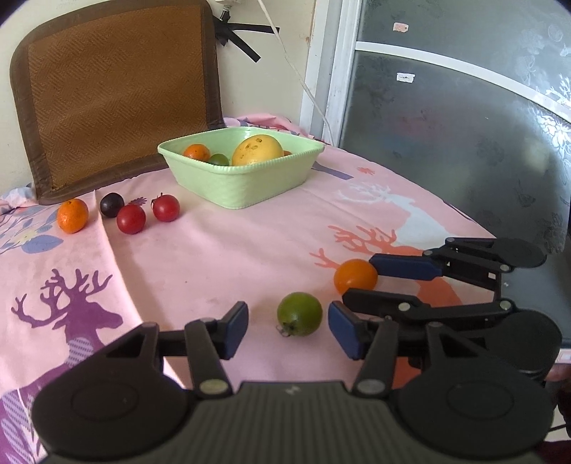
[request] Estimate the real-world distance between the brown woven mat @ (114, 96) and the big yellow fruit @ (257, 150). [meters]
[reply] 0.305 m
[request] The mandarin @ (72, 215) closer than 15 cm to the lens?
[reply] no
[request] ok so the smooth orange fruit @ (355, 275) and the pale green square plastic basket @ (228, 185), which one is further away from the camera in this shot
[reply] the pale green square plastic basket
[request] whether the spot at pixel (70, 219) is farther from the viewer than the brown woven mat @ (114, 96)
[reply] no
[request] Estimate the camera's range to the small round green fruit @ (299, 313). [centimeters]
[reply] 14.5 cm
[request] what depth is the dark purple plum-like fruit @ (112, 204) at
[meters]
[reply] 0.240 m
